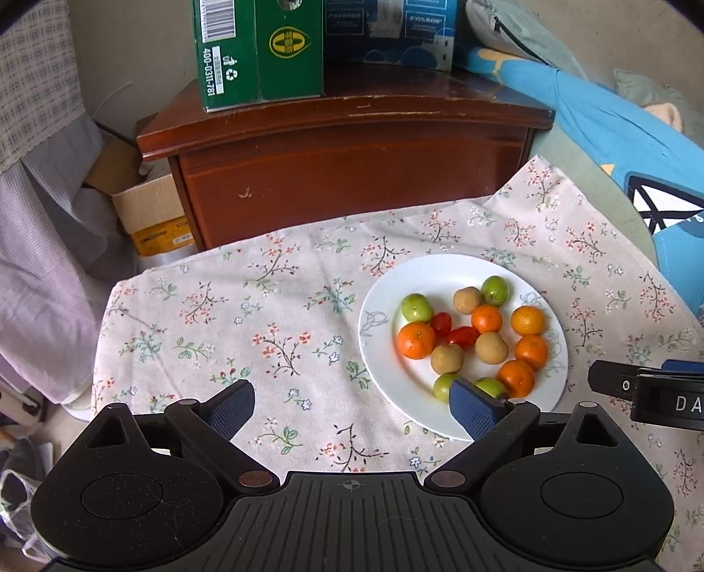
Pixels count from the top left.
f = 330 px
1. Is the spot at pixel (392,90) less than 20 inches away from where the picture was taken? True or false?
true
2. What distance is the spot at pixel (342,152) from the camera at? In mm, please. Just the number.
324
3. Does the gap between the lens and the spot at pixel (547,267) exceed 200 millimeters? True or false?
true
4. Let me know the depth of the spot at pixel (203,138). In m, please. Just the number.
0.255
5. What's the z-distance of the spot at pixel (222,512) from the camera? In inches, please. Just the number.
1.9
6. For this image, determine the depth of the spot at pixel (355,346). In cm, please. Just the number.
29.1
